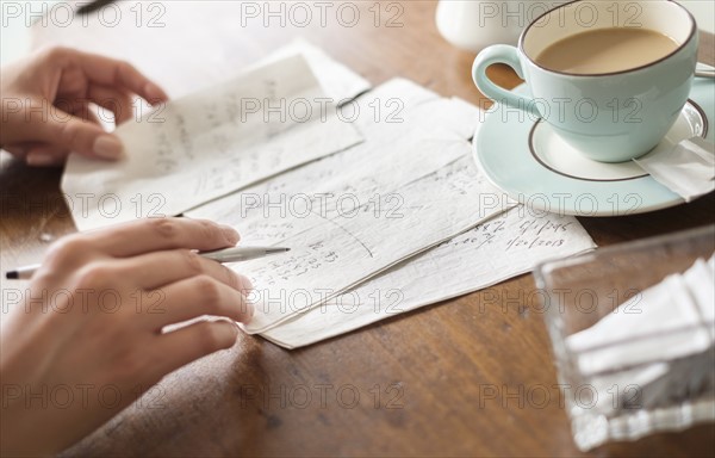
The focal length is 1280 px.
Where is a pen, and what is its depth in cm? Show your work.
Location: (215, 257)
Edges: (5, 273), (288, 249)
Size in the image = √((288 - 5)² + (273 - 249)²) = 284 px
True size ≈ 14.8 cm
Depth = focal length · true size / size in the image = 1280 · 14.8 / 284 = 66.7 cm
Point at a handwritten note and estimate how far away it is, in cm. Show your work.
Location: (441, 273)
Edges: (267, 338), (577, 223)
Size in the image = √((577 - 267)² + (338 - 223)²) = 331 px
True size ≈ 16.8 cm
Depth = focal length · true size / size in the image = 1280 · 16.8 / 331 = 65.0 cm
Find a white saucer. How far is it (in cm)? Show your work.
Location: (578, 174)
Edges: (480, 167), (712, 138)
Size in the image = √((712 - 480)² + (167 - 138)²) = 234 px
True size ≈ 12.4 cm
Depth = focal length · true size / size in the image = 1280 · 12.4 / 234 = 67.8 cm
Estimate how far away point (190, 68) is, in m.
0.912
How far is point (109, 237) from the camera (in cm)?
63.4
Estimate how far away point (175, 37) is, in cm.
95.9
